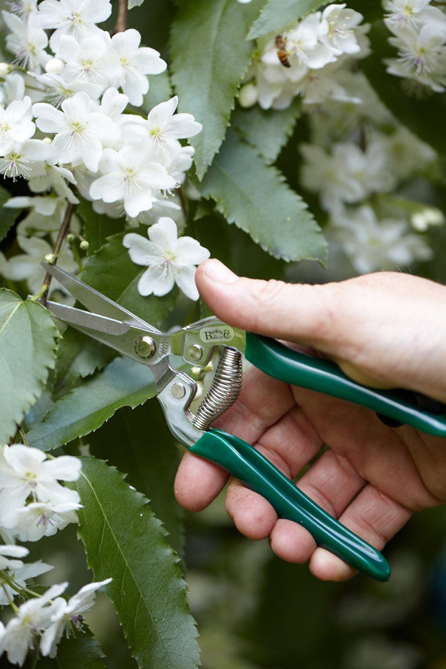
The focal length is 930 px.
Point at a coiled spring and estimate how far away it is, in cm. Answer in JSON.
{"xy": [220, 389], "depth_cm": 36.8}
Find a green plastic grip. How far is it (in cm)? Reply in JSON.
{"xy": [289, 500], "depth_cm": 37.2}
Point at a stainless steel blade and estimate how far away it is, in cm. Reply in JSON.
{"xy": [96, 299], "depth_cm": 37.8}
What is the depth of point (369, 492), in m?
0.415
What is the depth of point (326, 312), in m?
0.342
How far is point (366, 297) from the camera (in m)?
0.344
